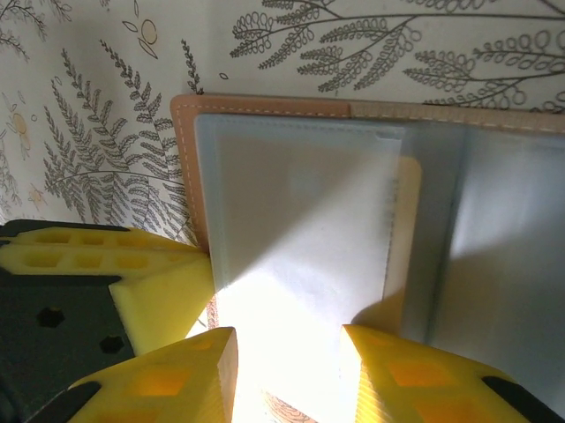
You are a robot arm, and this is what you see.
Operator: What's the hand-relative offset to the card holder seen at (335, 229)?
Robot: right 1.2 cm, up 3.1 cm, forward 0.6 cm
